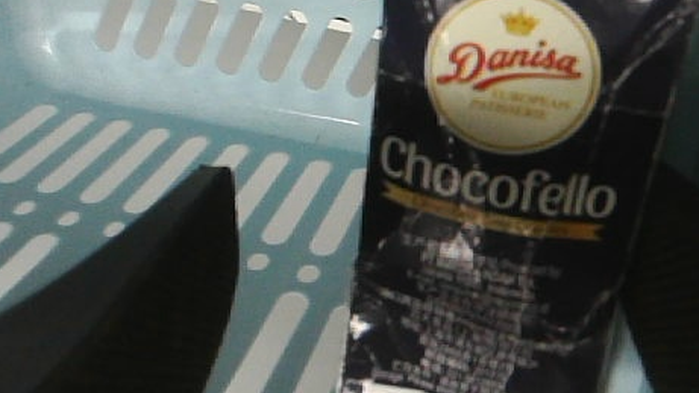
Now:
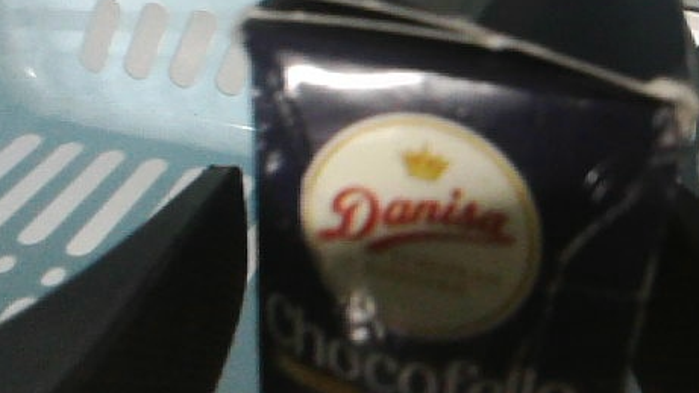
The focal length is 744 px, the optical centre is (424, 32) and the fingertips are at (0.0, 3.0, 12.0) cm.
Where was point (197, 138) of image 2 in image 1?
[197, 112]
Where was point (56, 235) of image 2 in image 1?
[71, 187]
